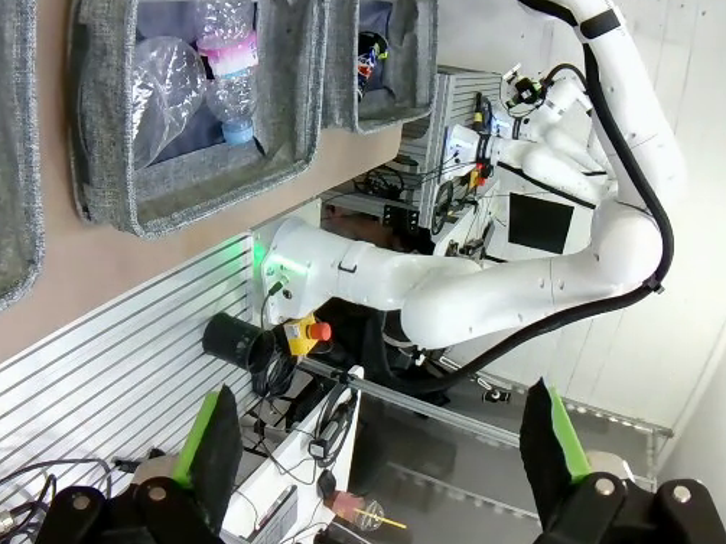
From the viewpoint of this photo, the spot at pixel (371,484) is 319 cm away.
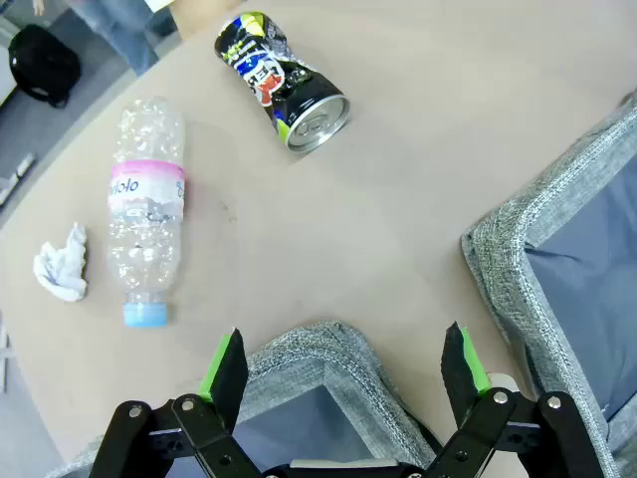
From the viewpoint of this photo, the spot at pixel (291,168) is 26 cm away.
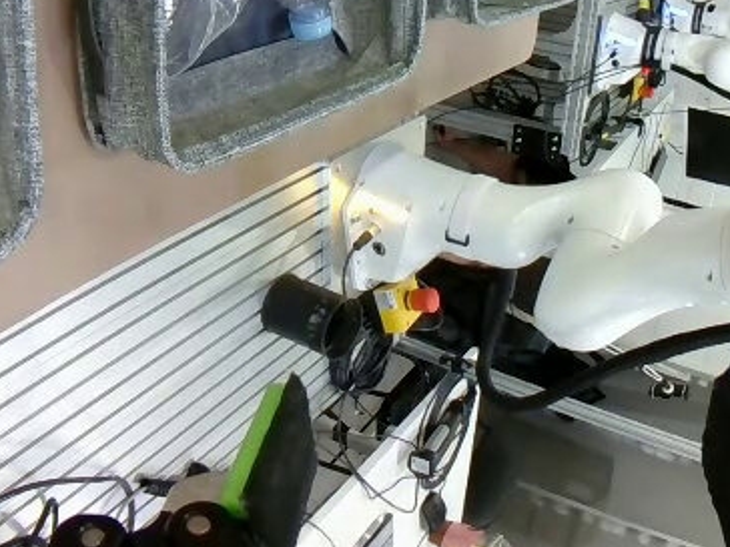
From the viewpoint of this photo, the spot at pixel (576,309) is 82 cm away.
